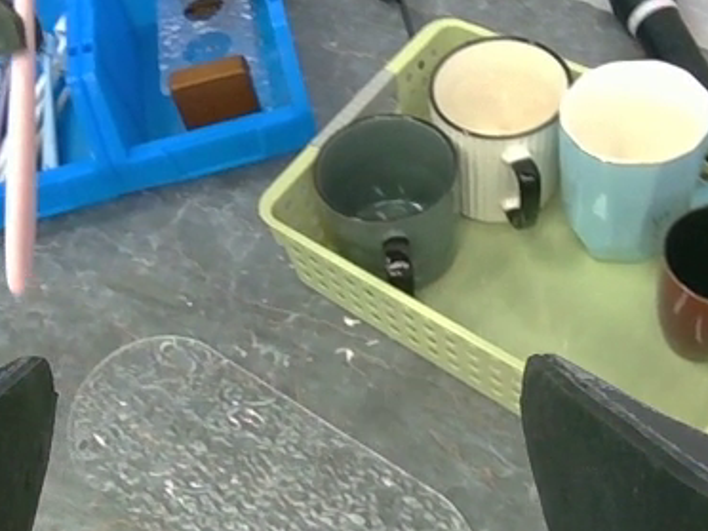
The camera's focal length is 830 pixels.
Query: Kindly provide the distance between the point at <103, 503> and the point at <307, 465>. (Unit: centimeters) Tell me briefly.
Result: The distance from the point at <103, 503> to the point at <307, 465> is 13.2 cm.
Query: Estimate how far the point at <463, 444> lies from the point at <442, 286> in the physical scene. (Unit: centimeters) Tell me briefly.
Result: The 3D distance between the point at <442, 286> and the point at <463, 444> comes to 11.2 cm.
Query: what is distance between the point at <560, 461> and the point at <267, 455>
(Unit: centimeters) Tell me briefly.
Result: As the crow flies, the point at <560, 461> to the point at <267, 455> is 40.3 cm.
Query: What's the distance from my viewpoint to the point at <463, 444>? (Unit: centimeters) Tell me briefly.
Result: From the lens, the point at <463, 444> is about 50.2 cm away.
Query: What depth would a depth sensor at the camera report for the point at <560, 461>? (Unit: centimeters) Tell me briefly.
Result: The point at <560, 461> is at a depth of 12.9 cm.
